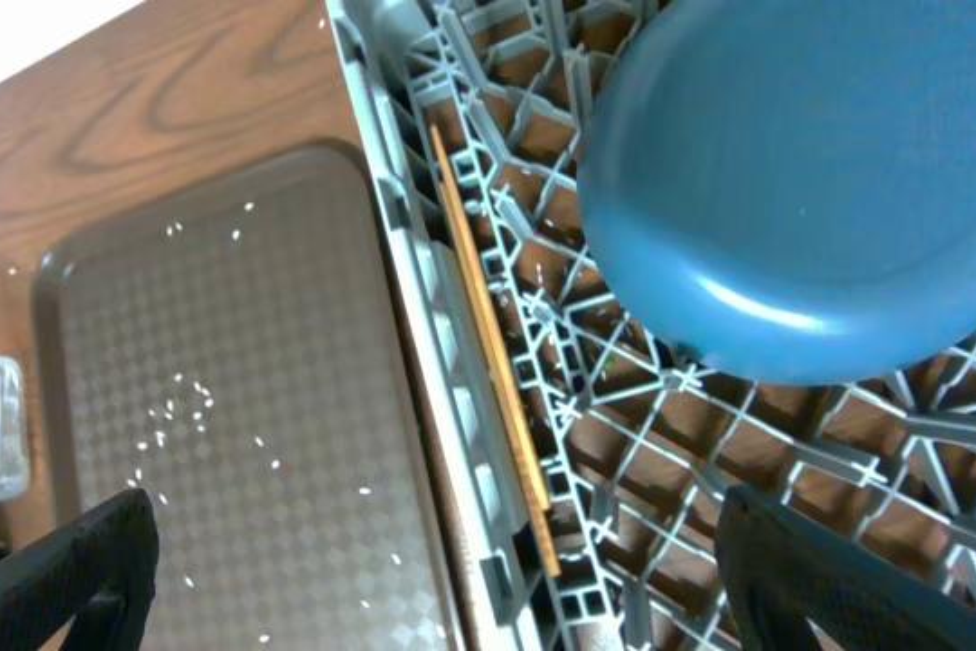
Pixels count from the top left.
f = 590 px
How far forward is the thin wooden stick @ [525, 452], measured from the fingertips along where the gripper points (centimeters)? A rough figure will do.
Answer:
20 centimeters
Based on this wrist cam shot, is the tray @ [223, 377] left of where the TCP is now? (yes/no)
Answer:
yes
How far must I push the gripper forward so the fingertips line up with the tray @ [223, 377] (centimeters)? A rough figure will do.
Answer:
29 centimeters
